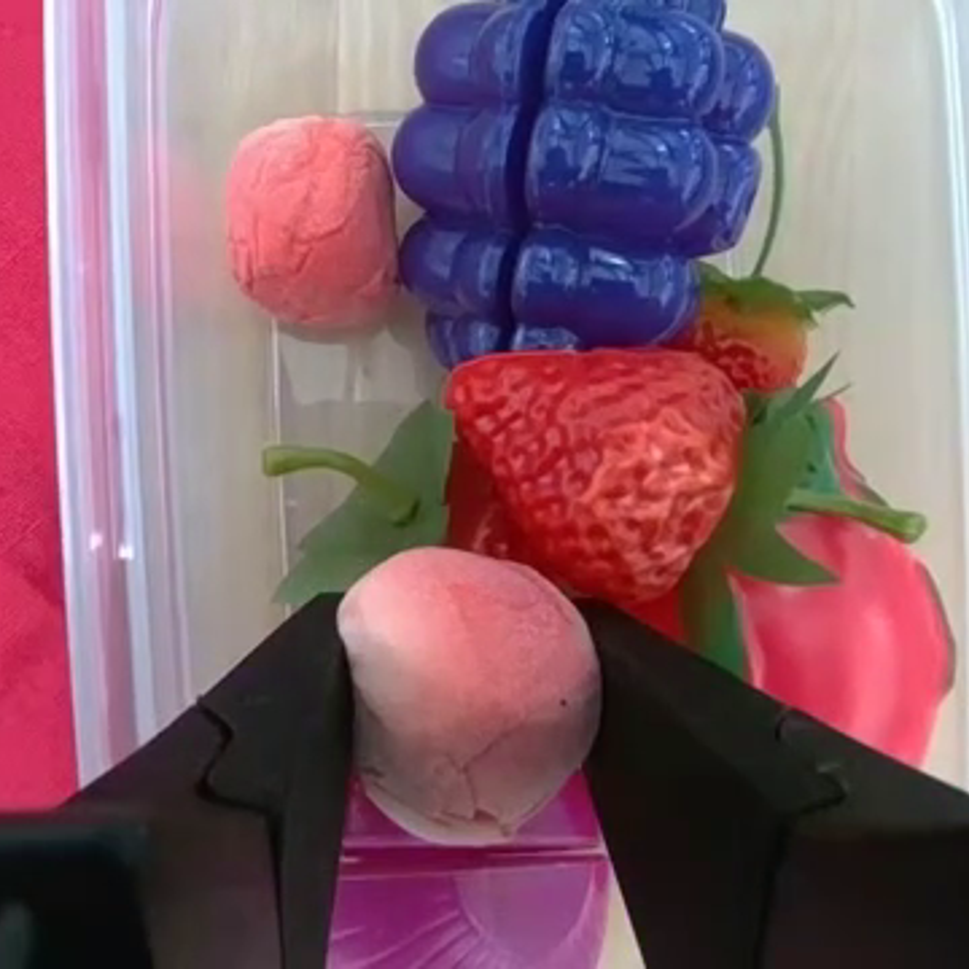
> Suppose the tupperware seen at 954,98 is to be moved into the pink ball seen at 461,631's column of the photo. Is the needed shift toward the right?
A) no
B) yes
A
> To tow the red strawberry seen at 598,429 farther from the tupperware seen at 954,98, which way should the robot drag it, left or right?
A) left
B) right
A
